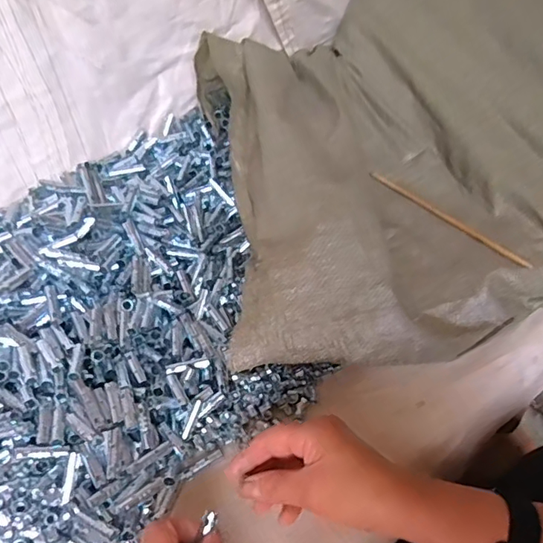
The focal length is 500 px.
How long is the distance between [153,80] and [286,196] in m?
0.254

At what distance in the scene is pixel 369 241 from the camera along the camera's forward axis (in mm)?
490

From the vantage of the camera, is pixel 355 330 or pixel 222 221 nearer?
pixel 355 330

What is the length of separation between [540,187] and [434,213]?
0.117 metres

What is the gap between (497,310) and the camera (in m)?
0.515

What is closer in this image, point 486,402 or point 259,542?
point 259,542

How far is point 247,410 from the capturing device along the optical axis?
0.480m

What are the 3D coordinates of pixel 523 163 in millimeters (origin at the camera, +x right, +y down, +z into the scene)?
(286, -120, 567)

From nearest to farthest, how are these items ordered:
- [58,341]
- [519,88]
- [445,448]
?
[445,448] < [58,341] < [519,88]

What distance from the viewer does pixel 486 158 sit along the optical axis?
584 mm

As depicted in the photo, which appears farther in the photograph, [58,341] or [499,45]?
[499,45]

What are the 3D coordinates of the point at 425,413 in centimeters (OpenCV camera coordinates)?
(15.3, 14.0, 47.2)

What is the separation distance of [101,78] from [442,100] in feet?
1.298

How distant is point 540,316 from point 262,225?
0.326 meters

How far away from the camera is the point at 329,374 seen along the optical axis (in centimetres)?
50.7

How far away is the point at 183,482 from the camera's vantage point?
43.5 centimetres

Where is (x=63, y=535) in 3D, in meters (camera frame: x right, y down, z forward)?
(-0.168, 0.216, 0.400)

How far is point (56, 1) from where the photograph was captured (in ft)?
1.801

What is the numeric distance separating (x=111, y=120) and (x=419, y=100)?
0.376 meters

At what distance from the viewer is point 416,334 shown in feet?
1.540

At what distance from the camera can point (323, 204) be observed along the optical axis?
1.680 ft

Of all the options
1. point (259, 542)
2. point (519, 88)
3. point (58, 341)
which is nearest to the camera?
point (259, 542)

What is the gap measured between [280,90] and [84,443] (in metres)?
0.443
